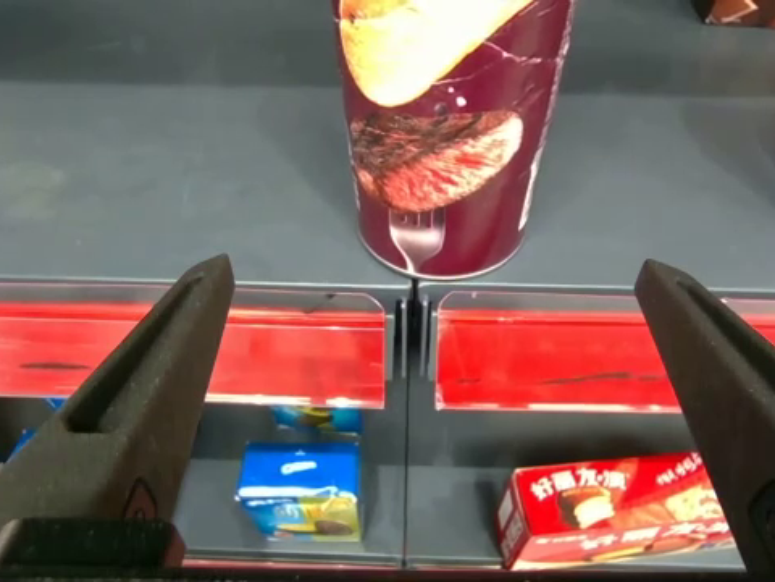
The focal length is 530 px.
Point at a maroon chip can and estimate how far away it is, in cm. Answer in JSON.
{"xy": [452, 62], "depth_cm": 13.3}
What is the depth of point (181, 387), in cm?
9.2
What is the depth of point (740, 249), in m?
0.20
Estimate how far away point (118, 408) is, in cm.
7.9
